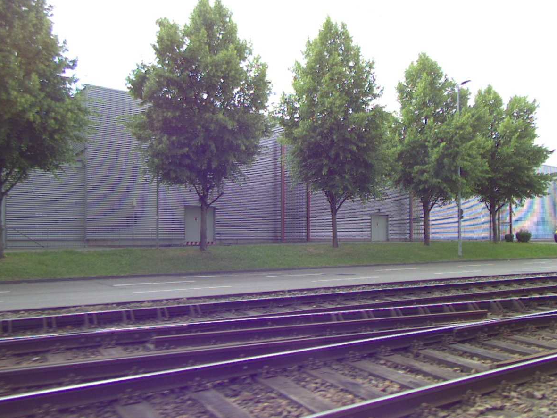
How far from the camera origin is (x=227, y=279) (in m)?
15.0

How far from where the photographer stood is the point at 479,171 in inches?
1329

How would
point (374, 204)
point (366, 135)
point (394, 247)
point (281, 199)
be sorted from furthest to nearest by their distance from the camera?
point (374, 204), point (281, 199), point (394, 247), point (366, 135)

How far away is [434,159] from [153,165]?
20120 mm

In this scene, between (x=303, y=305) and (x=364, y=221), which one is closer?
(x=303, y=305)

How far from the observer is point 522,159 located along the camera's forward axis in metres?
39.8

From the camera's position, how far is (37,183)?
81.2ft

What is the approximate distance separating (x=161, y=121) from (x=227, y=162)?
365cm

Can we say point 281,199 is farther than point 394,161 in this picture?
Yes

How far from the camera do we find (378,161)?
87.5ft

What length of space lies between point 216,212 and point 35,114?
1713cm

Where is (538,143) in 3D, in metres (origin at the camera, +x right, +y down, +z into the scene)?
(19.91, -4.85, 38.01)

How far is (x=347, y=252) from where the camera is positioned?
27221mm

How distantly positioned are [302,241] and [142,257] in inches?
453

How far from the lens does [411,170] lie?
104ft

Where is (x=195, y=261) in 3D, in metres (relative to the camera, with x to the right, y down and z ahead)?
(-3.83, 2.32, 20.89)

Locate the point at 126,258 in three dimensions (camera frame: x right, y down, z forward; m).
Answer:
(-6.75, 2.13, 20.06)

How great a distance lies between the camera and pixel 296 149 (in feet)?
95.2

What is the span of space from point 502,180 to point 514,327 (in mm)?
33361

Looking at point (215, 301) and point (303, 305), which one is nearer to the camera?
point (215, 301)

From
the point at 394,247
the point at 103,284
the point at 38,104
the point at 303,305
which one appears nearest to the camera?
the point at 303,305

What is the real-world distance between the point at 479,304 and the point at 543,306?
1.32m

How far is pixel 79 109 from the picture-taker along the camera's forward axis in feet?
64.1
